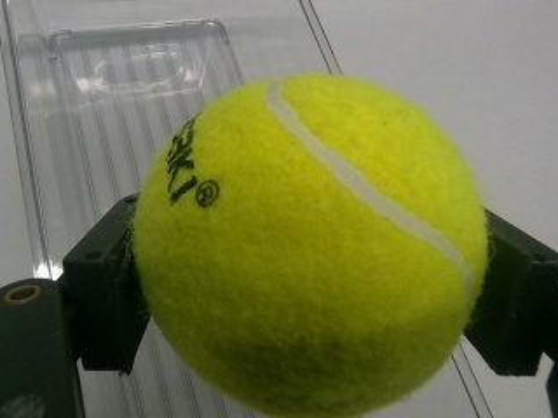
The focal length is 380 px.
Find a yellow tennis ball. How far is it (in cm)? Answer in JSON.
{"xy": [311, 242], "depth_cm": 4.2}
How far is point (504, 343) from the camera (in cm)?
7.5
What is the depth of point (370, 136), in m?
0.045
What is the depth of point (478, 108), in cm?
24.4
